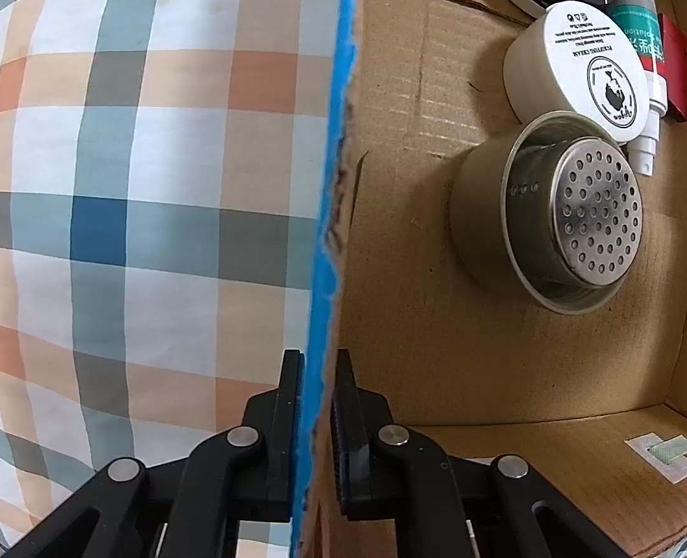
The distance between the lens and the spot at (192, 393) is 0.167 meters.
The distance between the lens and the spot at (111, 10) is 0.135 meters.
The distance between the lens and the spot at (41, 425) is 0.163 meters.
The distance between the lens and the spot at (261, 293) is 0.165 meters.
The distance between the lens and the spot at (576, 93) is 0.124 meters.
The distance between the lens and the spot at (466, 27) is 0.152 meters.
